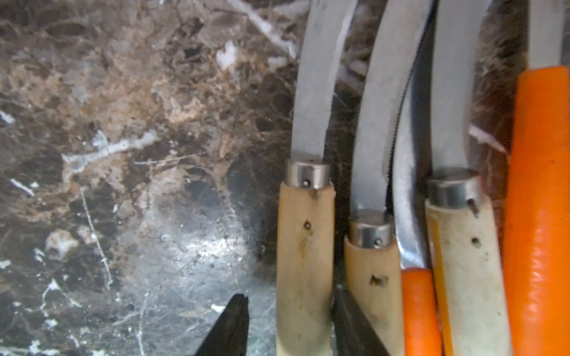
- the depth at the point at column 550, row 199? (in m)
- 0.079m.
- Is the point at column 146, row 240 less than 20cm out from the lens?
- Yes.
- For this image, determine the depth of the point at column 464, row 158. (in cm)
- 8.2cm.
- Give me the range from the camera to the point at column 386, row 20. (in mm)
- 73mm.
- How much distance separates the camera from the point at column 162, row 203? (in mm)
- 104mm.
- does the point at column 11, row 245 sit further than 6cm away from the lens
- Yes.
